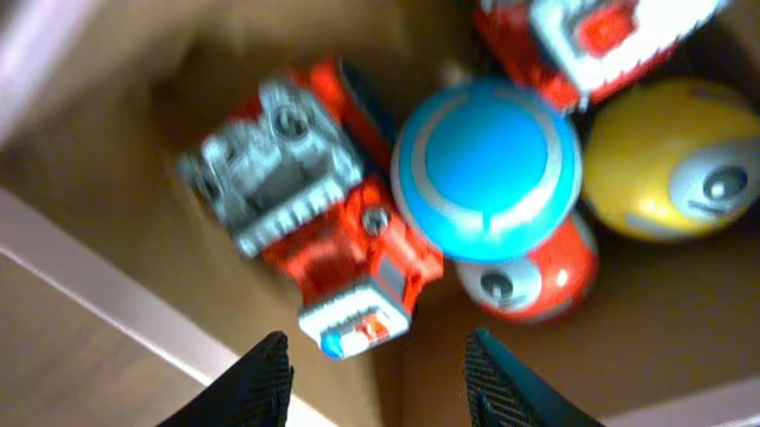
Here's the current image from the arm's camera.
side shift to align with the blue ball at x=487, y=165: 3 cm to the right
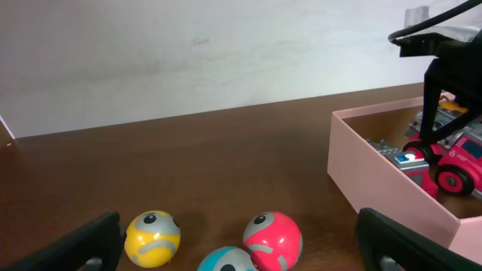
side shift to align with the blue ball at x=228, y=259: 1 cm to the left
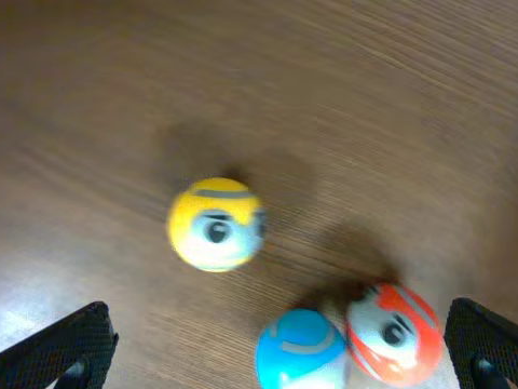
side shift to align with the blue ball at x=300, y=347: 1 cm to the right
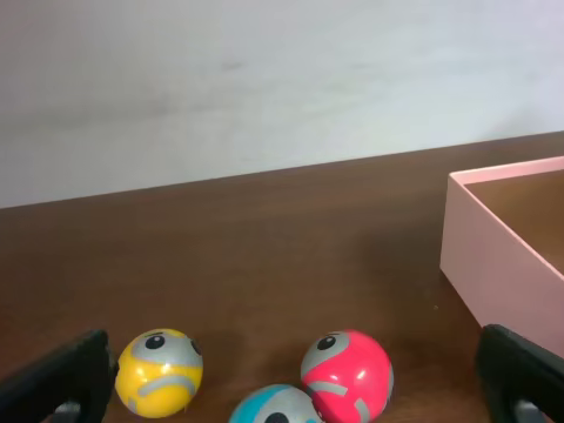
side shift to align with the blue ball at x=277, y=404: 1 cm to the left
